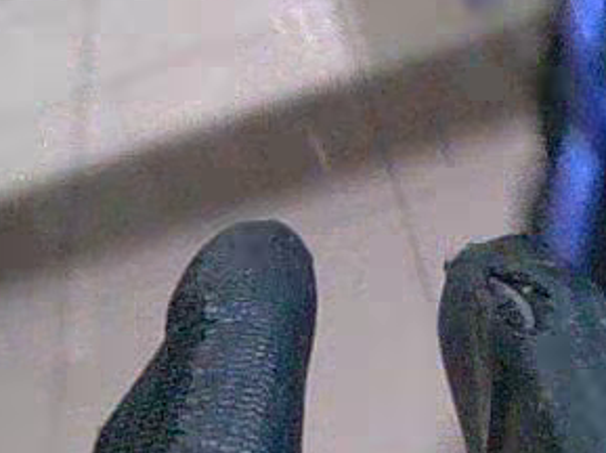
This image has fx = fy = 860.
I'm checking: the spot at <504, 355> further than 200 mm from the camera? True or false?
false
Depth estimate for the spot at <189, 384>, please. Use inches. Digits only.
3
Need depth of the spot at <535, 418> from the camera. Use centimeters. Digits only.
7
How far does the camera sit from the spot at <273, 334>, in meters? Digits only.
0.08
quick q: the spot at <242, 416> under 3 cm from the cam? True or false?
false
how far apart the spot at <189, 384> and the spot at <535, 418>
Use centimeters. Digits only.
3
